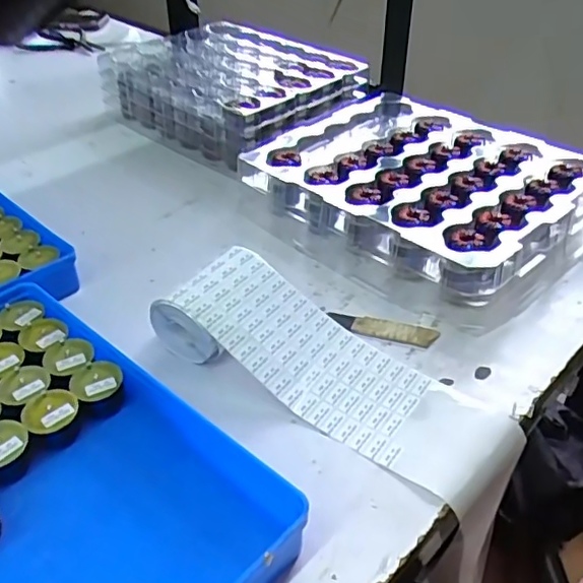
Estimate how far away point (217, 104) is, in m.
0.783
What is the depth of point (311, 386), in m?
0.412
